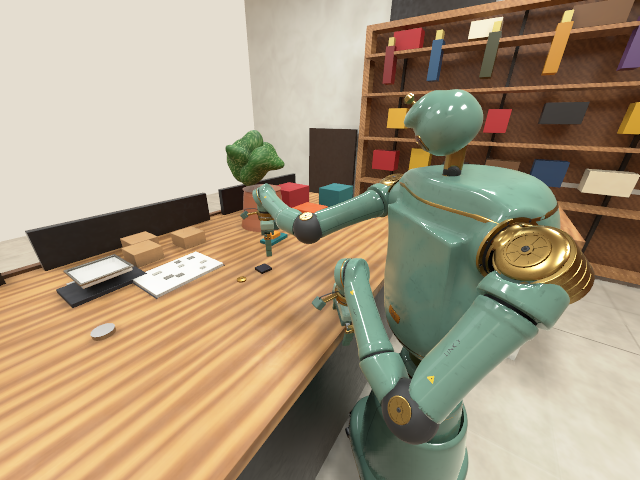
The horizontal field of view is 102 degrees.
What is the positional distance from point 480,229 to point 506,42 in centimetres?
303.4

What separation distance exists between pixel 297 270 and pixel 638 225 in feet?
11.620

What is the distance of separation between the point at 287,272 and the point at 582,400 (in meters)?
1.862

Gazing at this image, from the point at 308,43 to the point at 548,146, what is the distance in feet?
11.207

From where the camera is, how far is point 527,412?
1.406 m

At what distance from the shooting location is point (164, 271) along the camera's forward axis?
97.1 centimetres

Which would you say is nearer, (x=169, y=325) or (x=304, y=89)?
(x=169, y=325)

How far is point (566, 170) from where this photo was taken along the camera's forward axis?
2485 millimetres

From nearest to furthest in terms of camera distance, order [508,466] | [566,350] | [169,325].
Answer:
1. [169,325]
2. [508,466]
3. [566,350]

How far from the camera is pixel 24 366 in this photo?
0.605 metres

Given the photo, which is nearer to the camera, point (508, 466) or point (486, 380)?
point (508, 466)

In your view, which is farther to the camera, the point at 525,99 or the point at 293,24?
the point at 293,24

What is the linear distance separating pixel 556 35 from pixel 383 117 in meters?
1.726

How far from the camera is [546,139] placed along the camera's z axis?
2.678 metres

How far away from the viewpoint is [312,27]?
3757 millimetres

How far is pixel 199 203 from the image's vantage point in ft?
4.759

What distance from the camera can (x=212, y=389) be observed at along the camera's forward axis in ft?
1.841

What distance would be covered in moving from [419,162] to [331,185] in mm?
2027

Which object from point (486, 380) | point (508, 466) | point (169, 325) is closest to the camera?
point (169, 325)

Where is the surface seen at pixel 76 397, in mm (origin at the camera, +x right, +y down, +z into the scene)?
(-508, 328, 539)

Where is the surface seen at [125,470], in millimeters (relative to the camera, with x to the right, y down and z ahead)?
(-322, 382, 428)

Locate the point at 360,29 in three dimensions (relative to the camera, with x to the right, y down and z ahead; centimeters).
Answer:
(53.6, -278.8, 342.7)

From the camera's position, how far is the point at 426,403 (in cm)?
39.3
